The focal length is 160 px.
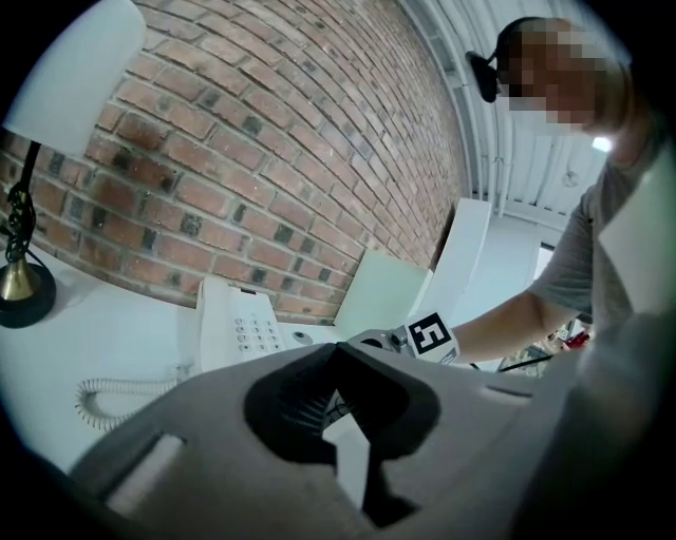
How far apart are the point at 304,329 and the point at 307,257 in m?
0.222

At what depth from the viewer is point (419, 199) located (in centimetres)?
74.9

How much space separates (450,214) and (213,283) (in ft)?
5.349

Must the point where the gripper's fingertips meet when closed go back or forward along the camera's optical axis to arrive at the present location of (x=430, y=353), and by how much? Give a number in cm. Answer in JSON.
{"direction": "forward", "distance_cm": 8.0}

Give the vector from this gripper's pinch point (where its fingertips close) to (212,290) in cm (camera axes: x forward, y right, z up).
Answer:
(12.6, -22.5, 1.5)

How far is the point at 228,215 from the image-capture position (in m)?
0.282

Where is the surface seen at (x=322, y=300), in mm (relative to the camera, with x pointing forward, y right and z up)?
(539, -50, -108)

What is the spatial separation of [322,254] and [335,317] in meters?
0.276

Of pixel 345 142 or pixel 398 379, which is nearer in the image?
pixel 398 379

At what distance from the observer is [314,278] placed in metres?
0.484

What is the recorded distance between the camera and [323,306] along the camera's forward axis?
55.1 centimetres

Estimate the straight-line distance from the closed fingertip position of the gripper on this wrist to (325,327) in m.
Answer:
0.479

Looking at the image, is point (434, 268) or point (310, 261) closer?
point (310, 261)

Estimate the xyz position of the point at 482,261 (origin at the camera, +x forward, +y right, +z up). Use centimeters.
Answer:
(175.5, 199.6, 10.5)

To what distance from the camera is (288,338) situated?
38.0 centimetres

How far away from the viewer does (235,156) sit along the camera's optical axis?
246 mm

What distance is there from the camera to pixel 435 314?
0.724 feet

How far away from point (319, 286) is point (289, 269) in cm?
12.6

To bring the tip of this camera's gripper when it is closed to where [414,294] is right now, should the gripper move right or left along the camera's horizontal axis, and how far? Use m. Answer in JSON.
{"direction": "right", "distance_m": 0.216}

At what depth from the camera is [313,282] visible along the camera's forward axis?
487 millimetres

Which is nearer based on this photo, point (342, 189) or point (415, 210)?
point (342, 189)

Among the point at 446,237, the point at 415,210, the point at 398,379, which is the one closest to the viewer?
the point at 398,379

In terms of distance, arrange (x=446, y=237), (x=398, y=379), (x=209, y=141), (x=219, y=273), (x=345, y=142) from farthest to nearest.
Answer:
(x=446, y=237) → (x=345, y=142) → (x=219, y=273) → (x=209, y=141) → (x=398, y=379)

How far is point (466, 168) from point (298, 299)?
206.9 centimetres

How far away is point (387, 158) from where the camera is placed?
0.505m

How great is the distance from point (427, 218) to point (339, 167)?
28.70 inches

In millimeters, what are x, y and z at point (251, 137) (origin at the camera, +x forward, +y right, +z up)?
(249, -175, 270)
